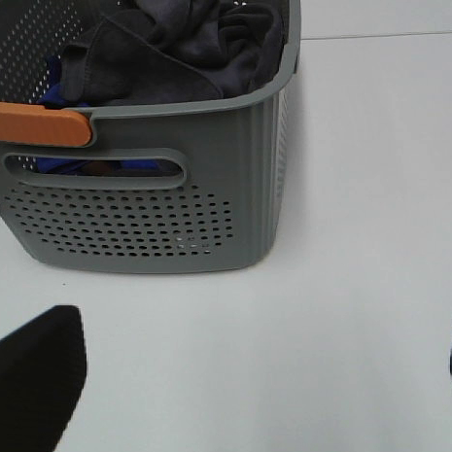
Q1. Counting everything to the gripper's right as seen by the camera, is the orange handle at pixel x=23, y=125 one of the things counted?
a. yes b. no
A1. b

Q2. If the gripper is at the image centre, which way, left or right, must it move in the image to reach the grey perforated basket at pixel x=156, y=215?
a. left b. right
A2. a

